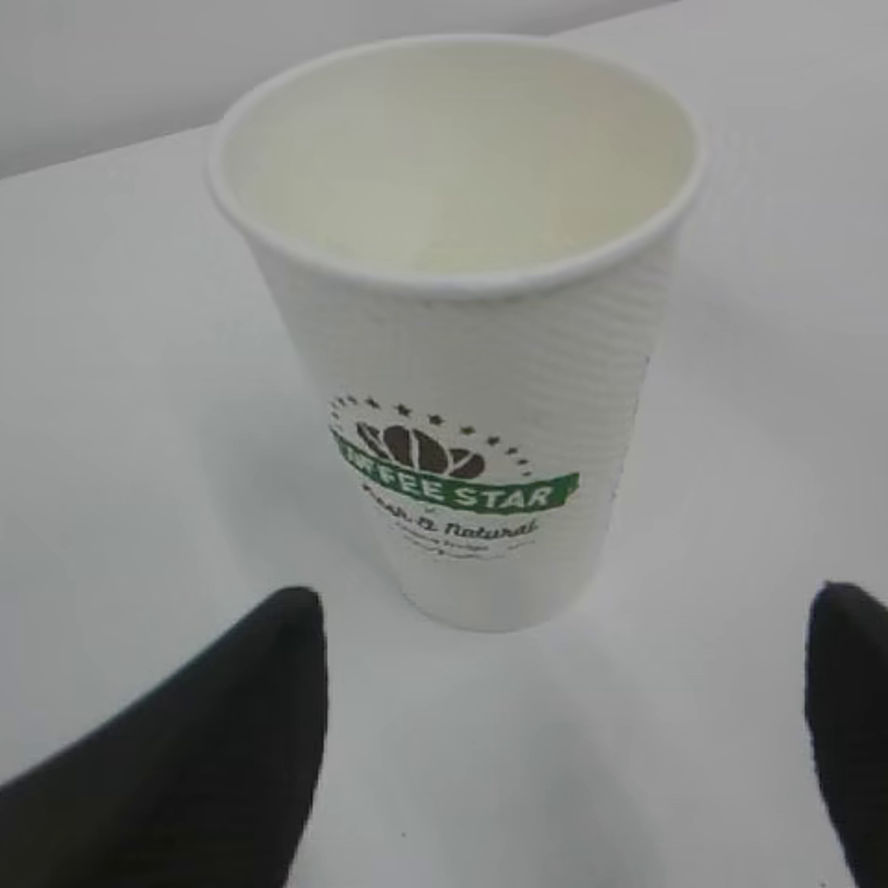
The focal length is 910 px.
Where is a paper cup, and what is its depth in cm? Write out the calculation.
Location: (457, 208)
Edges: (398, 41), (613, 492)
Size in the image = √((613 − 398)² + (492 − 41)²) = 500 px
Real size ≈ 10.5 cm
Depth = focal length × real size ÷ size in the image = 910 × 10.5 ÷ 500 = 19.1 cm
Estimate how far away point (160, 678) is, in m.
0.214
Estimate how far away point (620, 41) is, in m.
0.465
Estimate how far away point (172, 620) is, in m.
0.225
